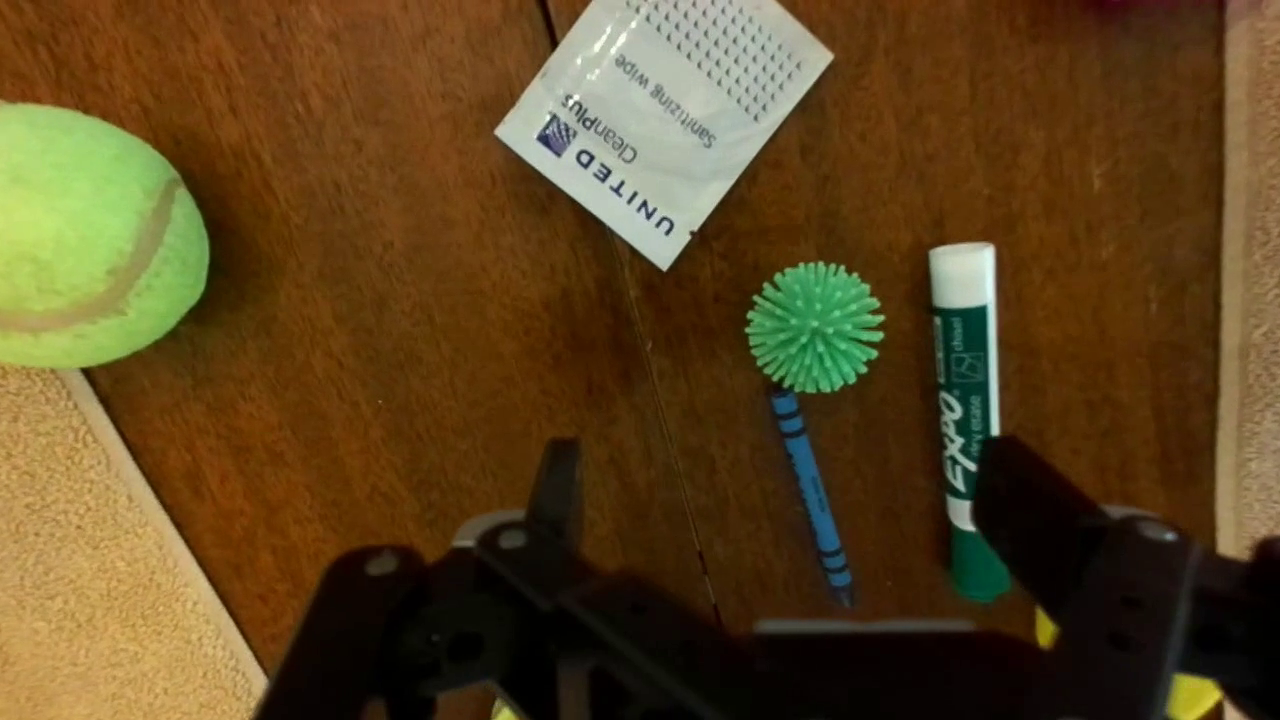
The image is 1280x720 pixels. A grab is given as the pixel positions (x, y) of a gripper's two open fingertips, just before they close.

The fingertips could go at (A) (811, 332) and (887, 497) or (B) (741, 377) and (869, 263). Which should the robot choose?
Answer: B

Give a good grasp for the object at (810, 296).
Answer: [[748, 400], [861, 237]]

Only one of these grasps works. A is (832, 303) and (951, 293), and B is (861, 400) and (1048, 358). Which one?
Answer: B

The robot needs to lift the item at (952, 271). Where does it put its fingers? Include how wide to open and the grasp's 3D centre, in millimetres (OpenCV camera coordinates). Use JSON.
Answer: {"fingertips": [[899, 388], [1013, 369]], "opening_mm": 38, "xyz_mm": [102, 5, 240]}

